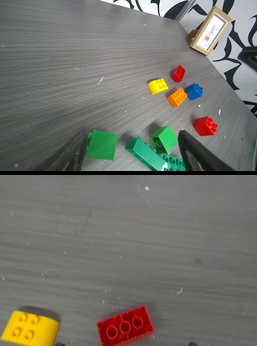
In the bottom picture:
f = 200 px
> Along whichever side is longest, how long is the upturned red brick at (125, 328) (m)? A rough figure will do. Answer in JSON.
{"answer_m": 0.06}
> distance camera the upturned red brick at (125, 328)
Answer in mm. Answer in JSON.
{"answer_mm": 231}
